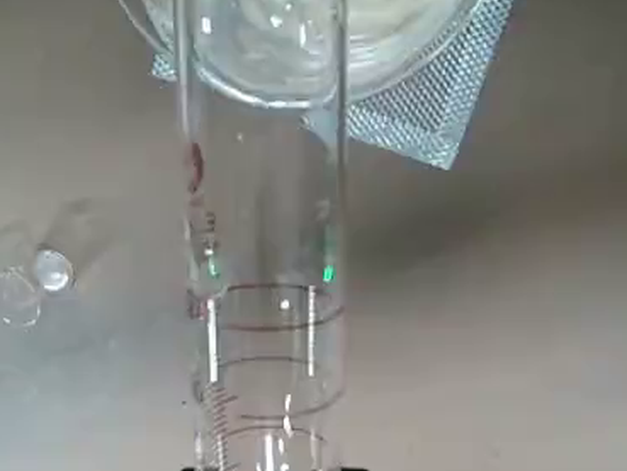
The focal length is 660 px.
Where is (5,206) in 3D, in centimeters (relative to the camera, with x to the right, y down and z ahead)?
(-21.3, -2.0, 45.8)

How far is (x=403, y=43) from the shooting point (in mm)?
262

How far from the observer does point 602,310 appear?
1.373ft

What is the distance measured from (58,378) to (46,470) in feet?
0.311

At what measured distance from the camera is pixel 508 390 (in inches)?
17.55

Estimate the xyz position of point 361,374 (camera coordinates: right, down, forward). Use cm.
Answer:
(3.3, 9.8, 45.9)

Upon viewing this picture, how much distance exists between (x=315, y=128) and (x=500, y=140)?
30.2cm

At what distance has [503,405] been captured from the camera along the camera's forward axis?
0.450 m

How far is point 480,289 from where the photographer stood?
1.397 ft

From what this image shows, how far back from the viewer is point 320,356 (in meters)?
0.123

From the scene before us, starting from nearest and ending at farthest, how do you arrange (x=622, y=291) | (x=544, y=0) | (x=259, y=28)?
1. (x=259, y=28)
2. (x=544, y=0)
3. (x=622, y=291)

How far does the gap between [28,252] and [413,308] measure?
273 mm

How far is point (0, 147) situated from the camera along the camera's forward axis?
0.444m

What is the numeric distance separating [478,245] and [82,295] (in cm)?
27.8

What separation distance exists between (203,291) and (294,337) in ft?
0.062

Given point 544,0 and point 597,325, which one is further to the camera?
point 597,325

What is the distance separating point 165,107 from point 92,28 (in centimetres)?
6.3

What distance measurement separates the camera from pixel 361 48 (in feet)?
0.859

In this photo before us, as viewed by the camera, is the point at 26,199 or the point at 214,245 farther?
the point at 26,199

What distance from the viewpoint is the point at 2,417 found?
521mm

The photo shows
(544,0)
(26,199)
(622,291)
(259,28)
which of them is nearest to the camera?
(259,28)

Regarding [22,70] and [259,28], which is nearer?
[259,28]

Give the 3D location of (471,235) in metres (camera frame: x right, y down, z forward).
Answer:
(0.099, 0.001, 0.416)
